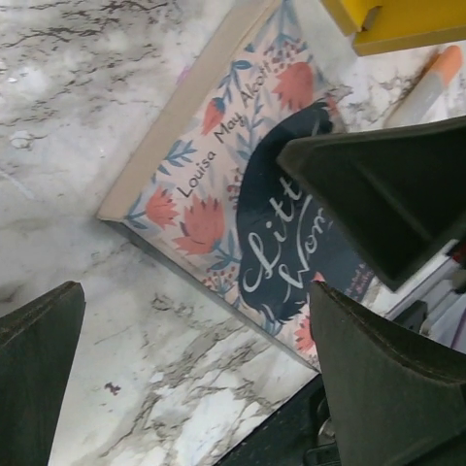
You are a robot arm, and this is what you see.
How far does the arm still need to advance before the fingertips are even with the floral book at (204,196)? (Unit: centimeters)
Approximately 5.6 cm.
